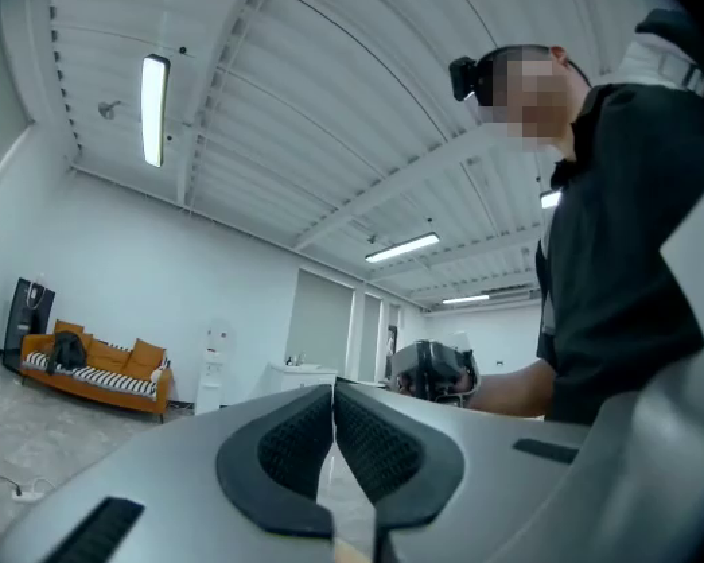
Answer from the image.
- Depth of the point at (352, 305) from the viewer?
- Around 4.575m.
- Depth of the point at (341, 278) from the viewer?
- Around 4.464m.
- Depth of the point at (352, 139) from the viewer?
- Around 1.698m.
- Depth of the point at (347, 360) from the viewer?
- Around 4.176m.
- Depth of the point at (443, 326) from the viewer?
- Around 5.832m.
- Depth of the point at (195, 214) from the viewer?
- Around 2.544m.
